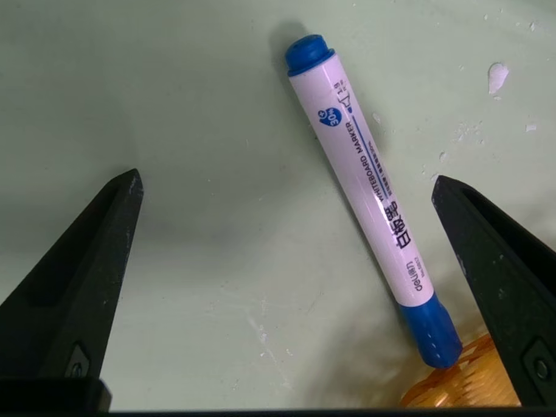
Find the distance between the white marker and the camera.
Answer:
13.5 cm.
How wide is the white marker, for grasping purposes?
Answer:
1.5 cm.
